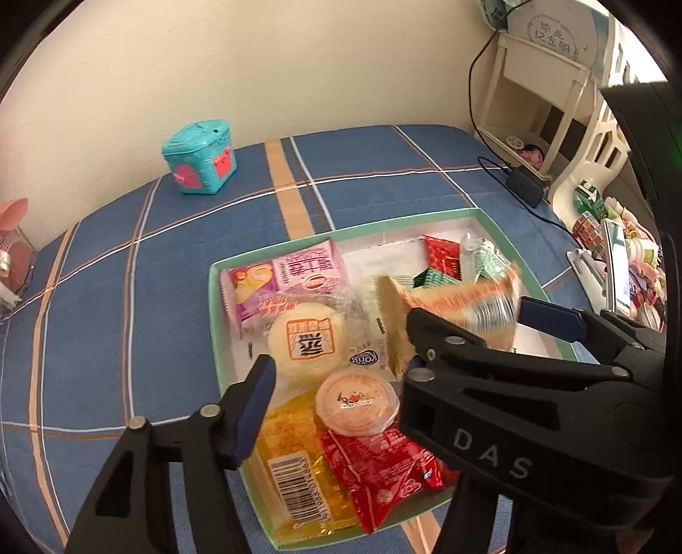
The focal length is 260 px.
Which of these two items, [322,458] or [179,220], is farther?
[179,220]

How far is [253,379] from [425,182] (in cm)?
32.8

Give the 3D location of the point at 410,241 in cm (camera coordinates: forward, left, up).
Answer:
(26.3, -7.3, 5.4)

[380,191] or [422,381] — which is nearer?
[422,381]

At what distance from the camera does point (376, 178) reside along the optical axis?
31.6 centimetres

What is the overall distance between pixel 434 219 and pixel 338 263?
0.123 m

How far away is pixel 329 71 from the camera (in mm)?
328

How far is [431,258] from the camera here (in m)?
0.243

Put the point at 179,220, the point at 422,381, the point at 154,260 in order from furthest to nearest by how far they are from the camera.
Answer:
1. the point at 179,220
2. the point at 154,260
3. the point at 422,381

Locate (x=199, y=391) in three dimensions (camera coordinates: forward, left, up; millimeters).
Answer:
(180, 113, -80)

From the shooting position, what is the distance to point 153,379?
7.09 inches

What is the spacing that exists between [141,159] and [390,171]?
1.393 ft

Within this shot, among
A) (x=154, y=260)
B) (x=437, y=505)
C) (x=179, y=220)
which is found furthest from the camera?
(x=179, y=220)

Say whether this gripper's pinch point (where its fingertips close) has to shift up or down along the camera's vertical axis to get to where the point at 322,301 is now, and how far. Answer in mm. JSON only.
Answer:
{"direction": "up", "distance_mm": 29}

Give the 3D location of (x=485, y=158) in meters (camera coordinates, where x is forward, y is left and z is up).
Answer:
(0.359, -0.252, 0.232)

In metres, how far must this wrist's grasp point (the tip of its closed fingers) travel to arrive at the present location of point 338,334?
0.026

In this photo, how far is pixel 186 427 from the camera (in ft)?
0.213

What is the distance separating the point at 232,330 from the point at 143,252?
175 millimetres

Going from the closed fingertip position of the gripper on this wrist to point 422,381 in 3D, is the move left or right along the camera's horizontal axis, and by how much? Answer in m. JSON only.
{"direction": "right", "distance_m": 0.023}

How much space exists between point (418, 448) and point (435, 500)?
0.057m

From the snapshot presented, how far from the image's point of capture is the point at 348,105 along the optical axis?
39.0 cm

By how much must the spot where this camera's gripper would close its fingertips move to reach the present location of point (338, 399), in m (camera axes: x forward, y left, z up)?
(0.012, 0.000, -0.026)

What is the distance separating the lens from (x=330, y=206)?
282 millimetres

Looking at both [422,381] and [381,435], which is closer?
[422,381]

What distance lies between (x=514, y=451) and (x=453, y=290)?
4.39 inches

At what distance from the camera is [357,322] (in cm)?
18.9

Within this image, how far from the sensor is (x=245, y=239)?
25.5 cm
